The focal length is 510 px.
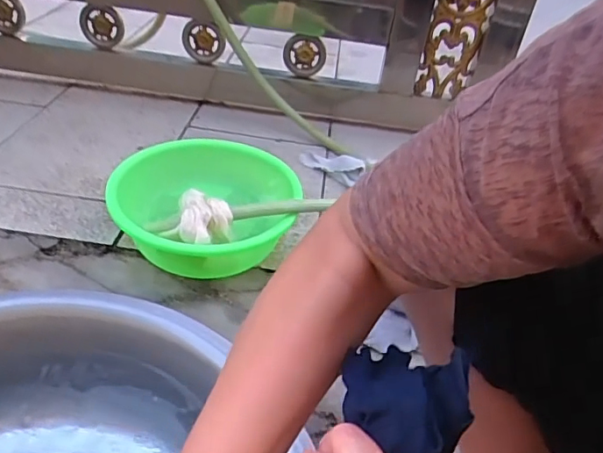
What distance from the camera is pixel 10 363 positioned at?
1.828 feet

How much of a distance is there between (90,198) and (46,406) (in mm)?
411

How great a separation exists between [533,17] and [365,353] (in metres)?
0.954

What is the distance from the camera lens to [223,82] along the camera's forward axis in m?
1.230

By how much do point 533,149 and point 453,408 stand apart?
0.459 ft

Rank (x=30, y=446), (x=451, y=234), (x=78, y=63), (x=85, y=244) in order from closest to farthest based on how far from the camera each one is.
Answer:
(x=451, y=234), (x=30, y=446), (x=85, y=244), (x=78, y=63)

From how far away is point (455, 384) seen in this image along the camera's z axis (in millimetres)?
271

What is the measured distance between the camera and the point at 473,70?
114.1 cm

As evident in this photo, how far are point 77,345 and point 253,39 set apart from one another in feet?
4.318

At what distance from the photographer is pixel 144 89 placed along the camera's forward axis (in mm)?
1272

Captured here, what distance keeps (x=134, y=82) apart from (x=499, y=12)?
86.7cm

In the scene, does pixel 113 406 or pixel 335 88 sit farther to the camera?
pixel 335 88

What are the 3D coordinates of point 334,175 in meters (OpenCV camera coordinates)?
(0.066, -0.103, 1.018)

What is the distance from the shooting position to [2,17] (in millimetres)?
1211

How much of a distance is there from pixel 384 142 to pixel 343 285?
1.022 m

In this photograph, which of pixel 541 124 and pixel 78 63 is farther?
pixel 78 63

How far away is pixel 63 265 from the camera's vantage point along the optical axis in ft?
2.483

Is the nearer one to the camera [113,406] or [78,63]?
[113,406]

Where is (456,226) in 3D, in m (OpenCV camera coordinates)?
(0.072, 0.000, 0.235)

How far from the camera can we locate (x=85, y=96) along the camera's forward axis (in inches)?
49.01

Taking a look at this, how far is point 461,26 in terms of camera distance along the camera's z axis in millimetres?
1078

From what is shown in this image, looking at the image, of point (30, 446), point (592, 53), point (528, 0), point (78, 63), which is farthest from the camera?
point (78, 63)

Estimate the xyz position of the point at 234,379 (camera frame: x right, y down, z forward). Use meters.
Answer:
(-0.036, 0.081, 0.269)
